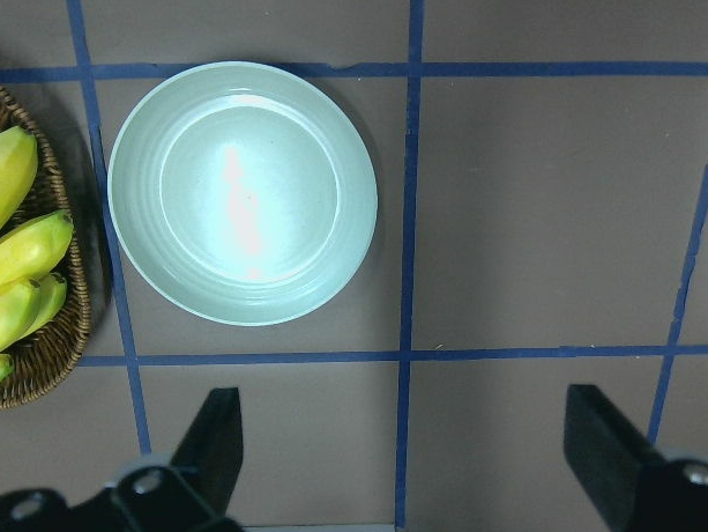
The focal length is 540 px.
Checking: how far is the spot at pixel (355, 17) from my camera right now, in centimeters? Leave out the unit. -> 38.2
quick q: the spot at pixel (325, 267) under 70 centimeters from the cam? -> yes
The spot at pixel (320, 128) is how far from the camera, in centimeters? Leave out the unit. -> 39.7
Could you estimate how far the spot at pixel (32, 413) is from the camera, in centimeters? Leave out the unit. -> 49.0
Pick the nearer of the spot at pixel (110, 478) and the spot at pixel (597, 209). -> spot at pixel (597, 209)
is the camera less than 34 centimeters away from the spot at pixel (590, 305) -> no
